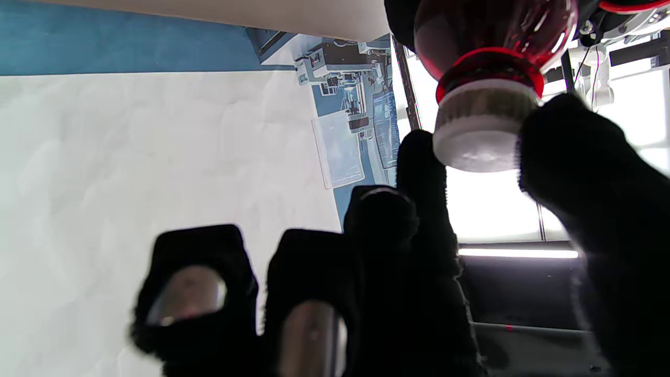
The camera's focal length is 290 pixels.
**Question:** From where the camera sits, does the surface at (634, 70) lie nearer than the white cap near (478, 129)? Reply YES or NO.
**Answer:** NO

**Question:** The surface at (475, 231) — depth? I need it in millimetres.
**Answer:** The camera is 2818 mm from the surface at (475, 231).

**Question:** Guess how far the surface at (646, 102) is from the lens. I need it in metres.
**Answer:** It's roughly 2.079 m from the lens.

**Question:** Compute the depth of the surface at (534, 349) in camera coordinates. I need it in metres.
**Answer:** Close to 2.663 m.

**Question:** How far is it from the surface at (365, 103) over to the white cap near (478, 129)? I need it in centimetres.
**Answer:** About 102.5 cm, straight-line.

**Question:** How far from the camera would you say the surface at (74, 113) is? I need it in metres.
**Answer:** The depth is 0.408 m.

